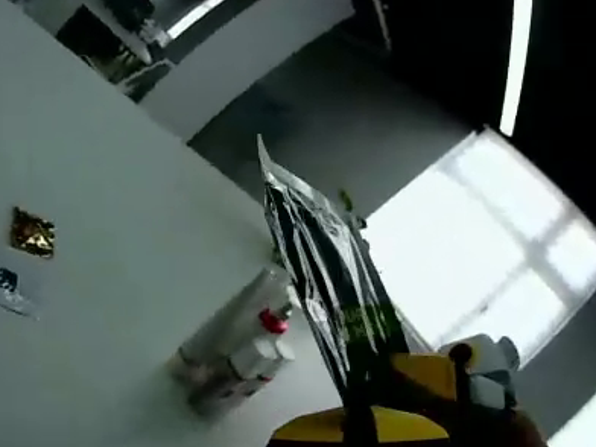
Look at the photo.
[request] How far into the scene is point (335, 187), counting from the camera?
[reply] 293.9 centimeters
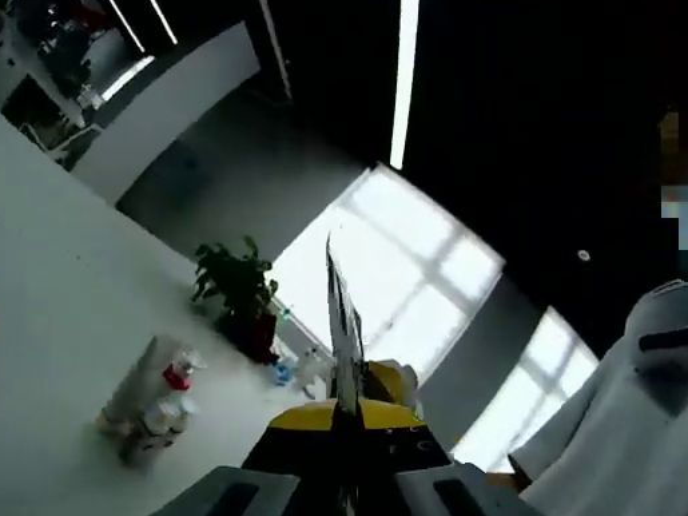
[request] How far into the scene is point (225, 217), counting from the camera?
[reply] 281.7 centimeters
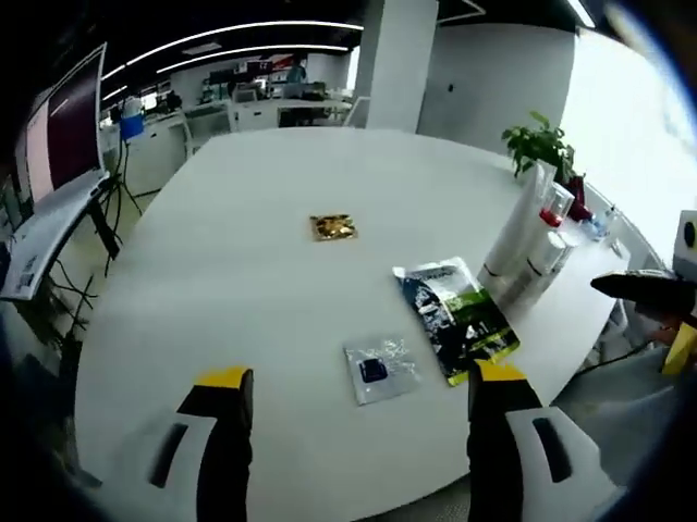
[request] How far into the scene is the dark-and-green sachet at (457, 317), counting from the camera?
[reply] 24.2 centimeters
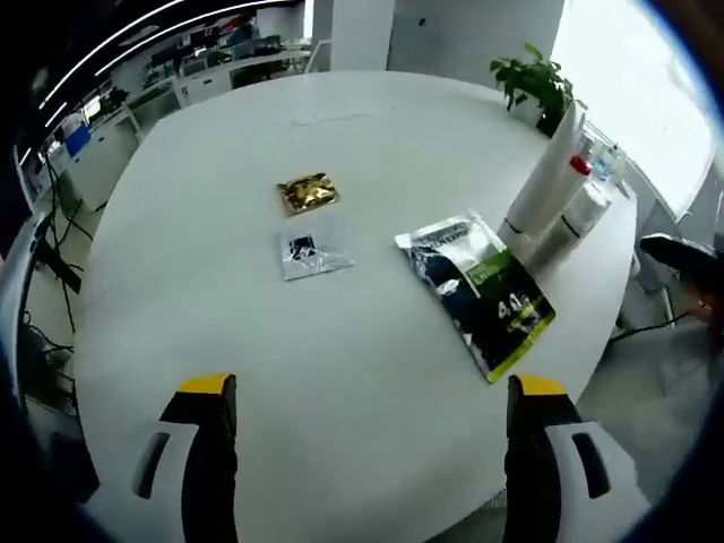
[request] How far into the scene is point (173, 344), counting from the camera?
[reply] 15.3 centimeters
